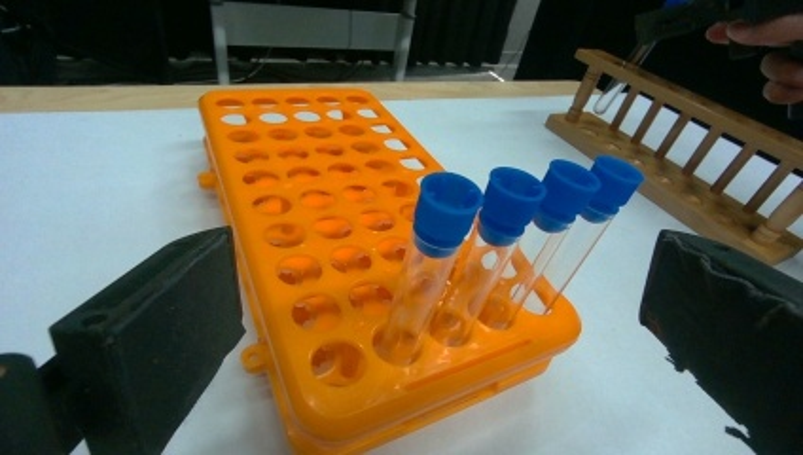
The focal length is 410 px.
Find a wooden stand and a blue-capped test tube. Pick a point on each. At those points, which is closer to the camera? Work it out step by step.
Wooden stand: at (726, 220), depth ≈ 33.9 cm
Blue-capped test tube: at (449, 200), depth ≈ 10.8 cm
Depths: 10.8 < 33.9
Closer to the camera: blue-capped test tube
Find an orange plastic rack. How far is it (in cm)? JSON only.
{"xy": [319, 163], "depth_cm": 23.1}
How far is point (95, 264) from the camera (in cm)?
21.0
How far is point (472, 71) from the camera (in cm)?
256.1
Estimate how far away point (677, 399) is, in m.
0.211
